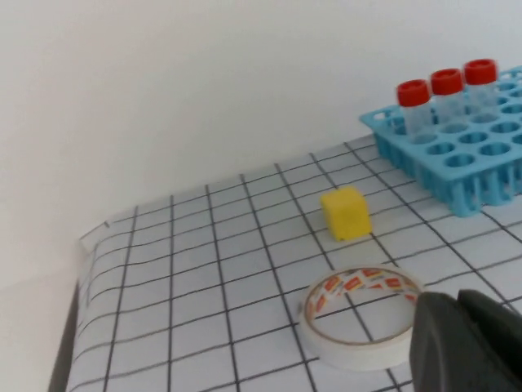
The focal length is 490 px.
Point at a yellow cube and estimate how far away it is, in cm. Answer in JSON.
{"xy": [345, 207], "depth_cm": 46.0}
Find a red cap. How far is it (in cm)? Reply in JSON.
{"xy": [479, 71], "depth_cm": 47.5}
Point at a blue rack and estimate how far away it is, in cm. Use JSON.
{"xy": [470, 167], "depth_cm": 42.9}
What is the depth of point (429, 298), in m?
0.108
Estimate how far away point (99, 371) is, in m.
0.397
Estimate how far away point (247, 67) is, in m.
0.630
